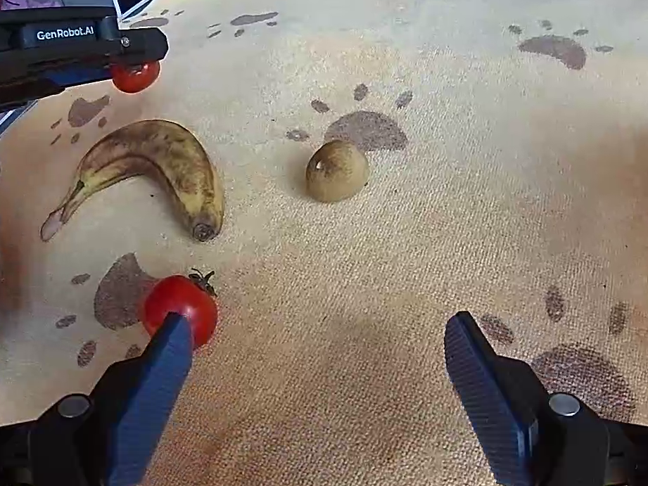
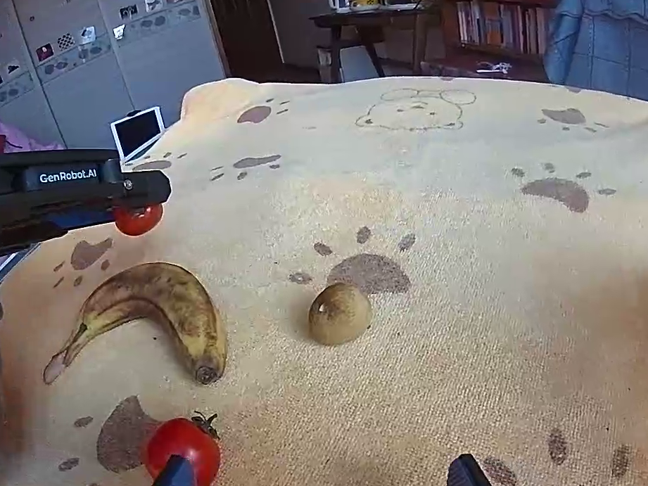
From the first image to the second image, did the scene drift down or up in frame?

Down

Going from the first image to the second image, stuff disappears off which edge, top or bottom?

Bottom

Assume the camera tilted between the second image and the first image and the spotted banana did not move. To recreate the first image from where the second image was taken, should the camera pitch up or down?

Down

